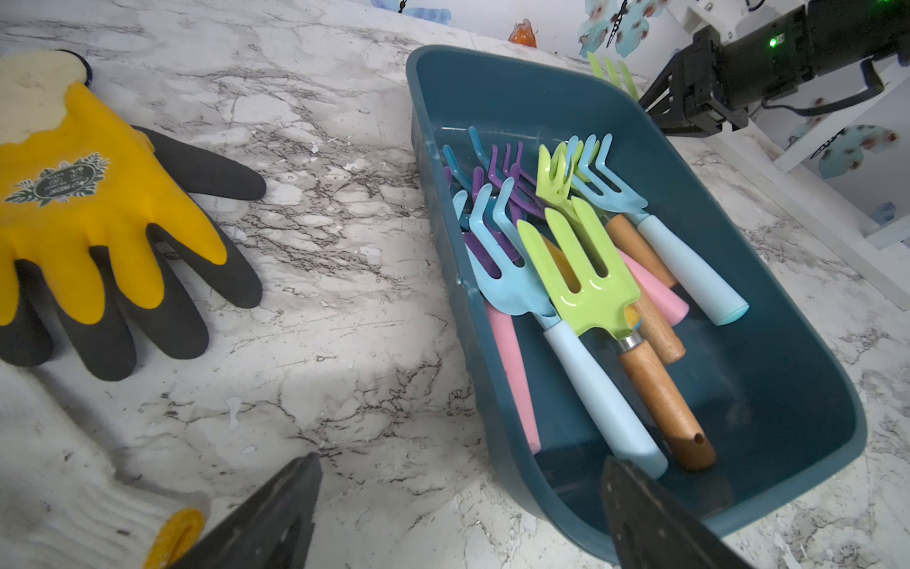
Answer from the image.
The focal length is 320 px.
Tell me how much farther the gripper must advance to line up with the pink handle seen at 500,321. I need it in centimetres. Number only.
11.7
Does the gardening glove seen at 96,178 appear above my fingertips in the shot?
Yes
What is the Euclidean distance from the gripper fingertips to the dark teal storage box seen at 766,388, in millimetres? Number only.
270
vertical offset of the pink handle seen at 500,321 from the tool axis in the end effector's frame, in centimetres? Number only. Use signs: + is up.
-2.4
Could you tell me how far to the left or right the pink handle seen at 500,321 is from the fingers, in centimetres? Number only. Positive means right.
2.7
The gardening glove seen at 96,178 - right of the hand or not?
No
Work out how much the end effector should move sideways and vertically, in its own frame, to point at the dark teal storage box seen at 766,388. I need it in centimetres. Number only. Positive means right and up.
[22.9, -8.0]
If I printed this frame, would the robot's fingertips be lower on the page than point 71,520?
No
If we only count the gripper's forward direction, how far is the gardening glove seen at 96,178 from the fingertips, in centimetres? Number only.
12.7
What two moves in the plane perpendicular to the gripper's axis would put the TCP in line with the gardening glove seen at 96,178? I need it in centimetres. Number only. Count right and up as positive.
[-20.8, 5.9]
